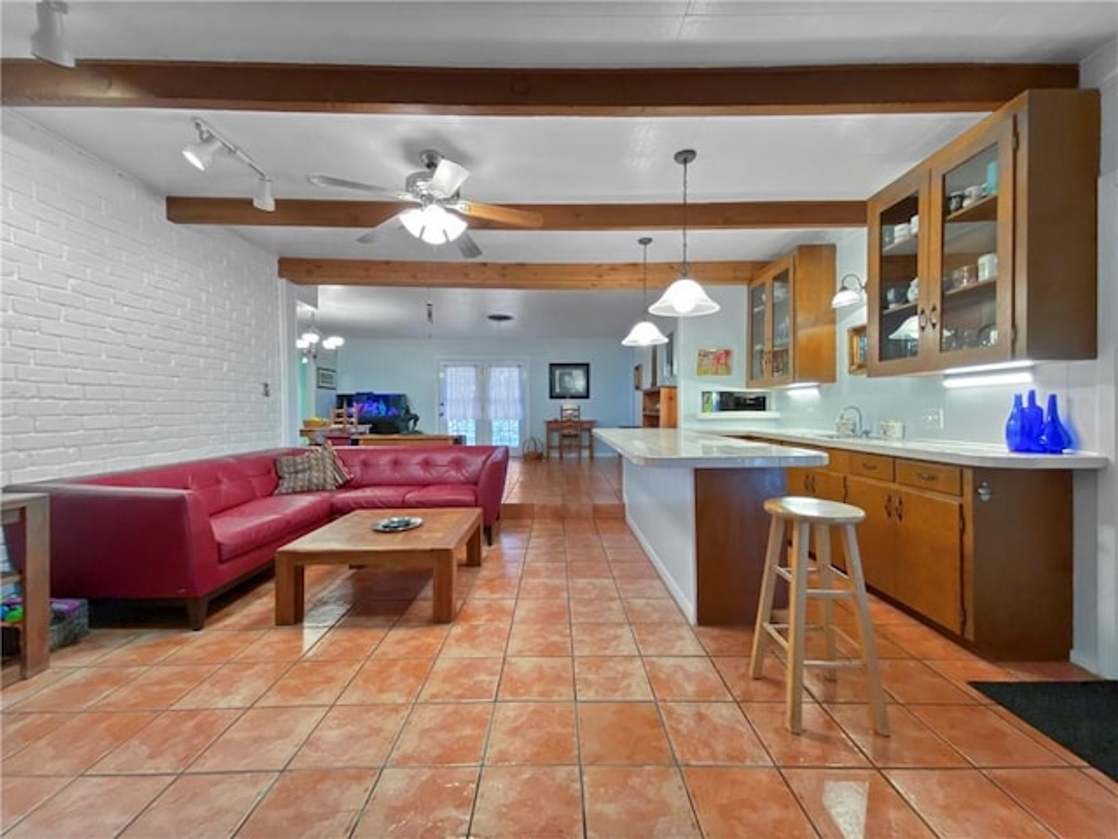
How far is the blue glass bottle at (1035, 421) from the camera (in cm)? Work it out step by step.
Endpoints: (1032, 389), (1033, 452)
Actual span ~ 26.6 cm
Span in the image = sqrt((1033 - 1032)**2 + (452 - 389)**2) = 63 px
Focal length ~ 480 px
Distance = focal length * actual span / span in the image = 480 * 26.6 / 63 = 202.7 cm
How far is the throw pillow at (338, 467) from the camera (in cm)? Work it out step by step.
Endpoints: (329, 441), (346, 485)
Actual span ~ 39.3 cm
Span in the image = sqrt((346 - 329)**2 + (485 - 441)**2) = 47 px
Distance = focal length * actual span / span in the image = 480 * 39.3 / 47 = 401.4 cm
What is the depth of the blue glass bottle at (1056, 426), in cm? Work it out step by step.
Endpoints: (1056, 393), (1055, 453)
Actual span ~ 24.9 cm
Span in the image = sqrt((1056 - 1055)**2 + (453 - 393)**2) = 60 px
Distance = focal length * actual span / span in the image = 480 * 24.9 / 60 = 199.2 cm
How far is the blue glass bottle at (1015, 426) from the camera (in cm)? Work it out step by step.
Endpoints: (1015, 393), (1014, 452)
Actual span ~ 26.0 cm
Span in the image = sqrt((1015 - 1014)**2 + (452 - 393)**2) = 59 px
Distance = focal length * actual span / span in the image = 480 * 26.0 / 59 = 211.5 cm
